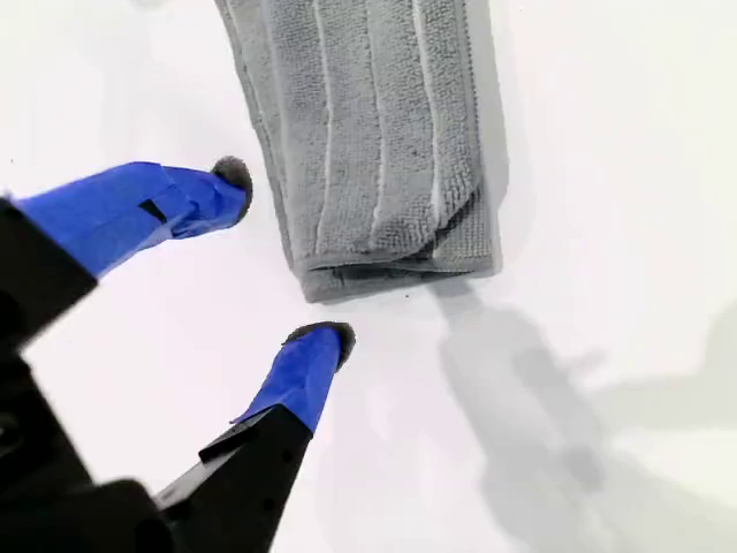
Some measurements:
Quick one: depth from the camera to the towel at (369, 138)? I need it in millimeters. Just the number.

189

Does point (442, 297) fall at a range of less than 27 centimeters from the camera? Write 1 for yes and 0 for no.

1

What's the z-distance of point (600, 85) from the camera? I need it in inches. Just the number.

6.4

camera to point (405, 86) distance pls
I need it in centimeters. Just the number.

18.0

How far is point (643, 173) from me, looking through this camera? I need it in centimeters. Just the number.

15.9

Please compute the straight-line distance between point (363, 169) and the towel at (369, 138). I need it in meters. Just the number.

0.011

